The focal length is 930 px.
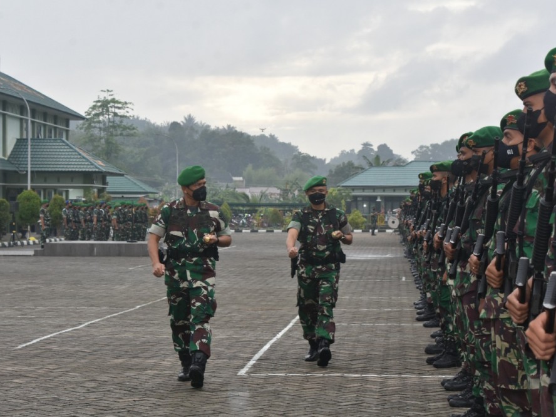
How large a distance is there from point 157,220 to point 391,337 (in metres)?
4.21

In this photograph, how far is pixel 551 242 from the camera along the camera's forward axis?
12.8 ft

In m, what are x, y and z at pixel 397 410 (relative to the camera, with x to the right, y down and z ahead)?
(0.94, 1.58, 7.25)

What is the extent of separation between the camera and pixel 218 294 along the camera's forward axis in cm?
1788

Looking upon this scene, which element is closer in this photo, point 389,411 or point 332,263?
point 389,411

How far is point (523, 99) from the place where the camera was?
528 centimetres

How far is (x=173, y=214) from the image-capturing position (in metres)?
8.55

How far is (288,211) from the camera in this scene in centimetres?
7408

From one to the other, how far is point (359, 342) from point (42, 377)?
397 cm

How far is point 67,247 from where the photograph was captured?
105ft

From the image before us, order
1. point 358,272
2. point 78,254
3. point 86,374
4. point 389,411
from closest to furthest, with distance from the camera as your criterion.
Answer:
point 389,411 → point 86,374 → point 358,272 → point 78,254

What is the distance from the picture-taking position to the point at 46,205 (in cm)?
4074

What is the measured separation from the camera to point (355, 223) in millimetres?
62810

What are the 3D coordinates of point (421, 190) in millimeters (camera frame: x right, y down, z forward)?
(2420, -302, 15707)

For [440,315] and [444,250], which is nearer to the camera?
[444,250]

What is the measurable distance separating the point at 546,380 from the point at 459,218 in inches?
164

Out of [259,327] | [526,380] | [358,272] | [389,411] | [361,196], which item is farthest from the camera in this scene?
[361,196]

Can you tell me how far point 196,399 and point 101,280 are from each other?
548 inches

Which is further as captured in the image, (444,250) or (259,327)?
(259,327)

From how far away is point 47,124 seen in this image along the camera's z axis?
61.8 meters

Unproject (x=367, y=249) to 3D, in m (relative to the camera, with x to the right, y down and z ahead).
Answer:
(3.55, 1.63, 36.95)

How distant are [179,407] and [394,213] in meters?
57.0

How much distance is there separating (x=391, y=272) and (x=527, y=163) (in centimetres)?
1882
